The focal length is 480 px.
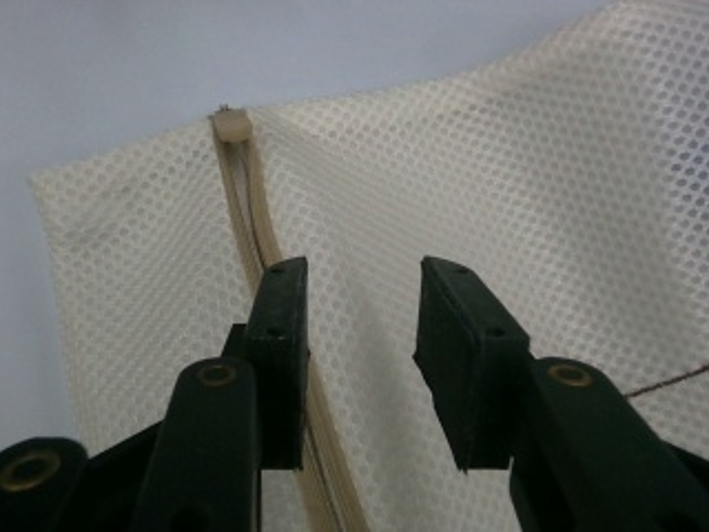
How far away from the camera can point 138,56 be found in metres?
0.167

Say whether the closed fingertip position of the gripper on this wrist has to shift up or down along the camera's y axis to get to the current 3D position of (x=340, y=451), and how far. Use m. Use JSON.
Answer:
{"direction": "down", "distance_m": 0.049}

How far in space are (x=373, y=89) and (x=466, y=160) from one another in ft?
0.140

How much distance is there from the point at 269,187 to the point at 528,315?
95mm

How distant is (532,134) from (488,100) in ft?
0.062

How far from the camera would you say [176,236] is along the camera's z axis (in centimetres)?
15.6

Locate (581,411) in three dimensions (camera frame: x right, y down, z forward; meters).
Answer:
(0.029, 0.019, 0.063)

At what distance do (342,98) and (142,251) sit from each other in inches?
3.45

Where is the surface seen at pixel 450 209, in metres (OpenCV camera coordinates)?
(0.032, -0.019, 0.165)

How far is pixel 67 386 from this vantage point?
145 mm

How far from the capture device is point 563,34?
0.161m

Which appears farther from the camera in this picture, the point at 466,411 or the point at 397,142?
the point at 397,142

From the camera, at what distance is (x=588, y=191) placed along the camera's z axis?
0.528 feet

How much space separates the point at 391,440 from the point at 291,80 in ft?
0.415

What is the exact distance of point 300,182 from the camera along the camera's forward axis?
160mm

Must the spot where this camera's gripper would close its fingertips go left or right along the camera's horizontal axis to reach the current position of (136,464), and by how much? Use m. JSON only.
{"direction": "left", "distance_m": 0.030}

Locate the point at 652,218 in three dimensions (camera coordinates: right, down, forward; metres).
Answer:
(0.093, -0.015, 0.155)

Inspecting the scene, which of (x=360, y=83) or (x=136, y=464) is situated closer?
(x=136, y=464)

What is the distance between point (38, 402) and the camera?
0.466 feet

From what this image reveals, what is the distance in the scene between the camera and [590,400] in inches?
2.57

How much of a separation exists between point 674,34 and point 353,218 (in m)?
0.113

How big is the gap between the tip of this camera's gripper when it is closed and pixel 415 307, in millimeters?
47

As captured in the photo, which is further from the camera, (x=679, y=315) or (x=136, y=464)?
(x=679, y=315)

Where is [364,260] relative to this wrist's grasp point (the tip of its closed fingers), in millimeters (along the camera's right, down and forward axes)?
(1, -8, 44)

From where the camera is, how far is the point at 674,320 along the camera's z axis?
0.155 metres
